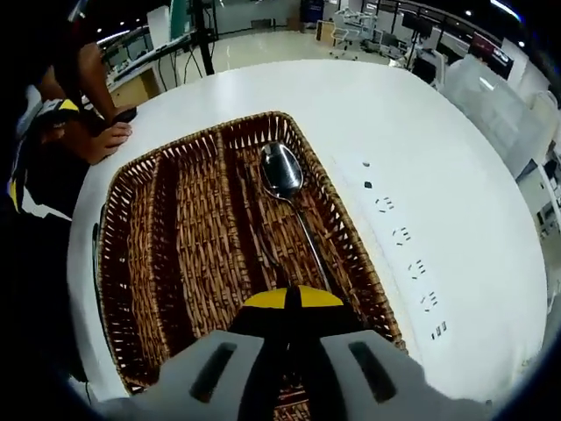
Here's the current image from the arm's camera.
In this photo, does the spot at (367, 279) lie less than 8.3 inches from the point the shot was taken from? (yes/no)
yes

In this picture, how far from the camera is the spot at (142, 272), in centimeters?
14.6 centimeters from the camera.

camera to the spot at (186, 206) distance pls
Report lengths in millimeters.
That's 188 millimeters.

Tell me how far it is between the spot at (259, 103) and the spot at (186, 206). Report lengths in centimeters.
roughly 22.6 centimeters

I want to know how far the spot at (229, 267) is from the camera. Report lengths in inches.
Depth: 6.1 inches.

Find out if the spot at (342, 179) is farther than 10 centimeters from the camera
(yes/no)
yes

